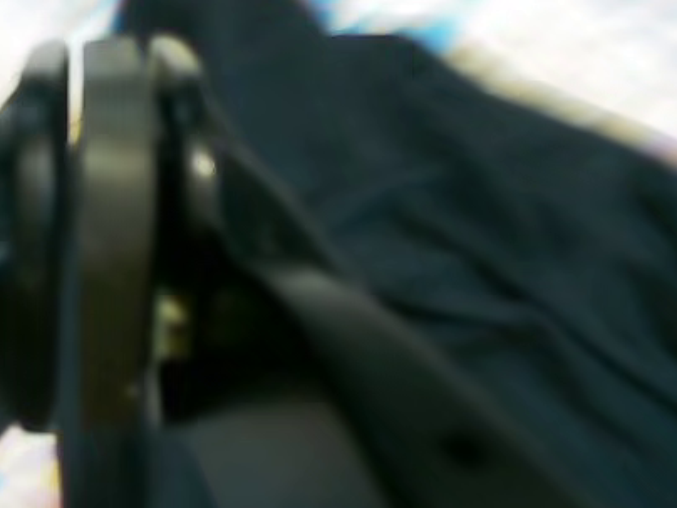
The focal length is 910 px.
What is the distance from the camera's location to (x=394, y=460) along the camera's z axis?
6.7cm

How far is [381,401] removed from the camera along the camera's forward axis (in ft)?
0.237

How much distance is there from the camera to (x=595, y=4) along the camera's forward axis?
427mm

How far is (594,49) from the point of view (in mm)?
419

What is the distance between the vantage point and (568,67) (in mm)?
412

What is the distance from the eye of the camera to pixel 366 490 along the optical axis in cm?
6.9
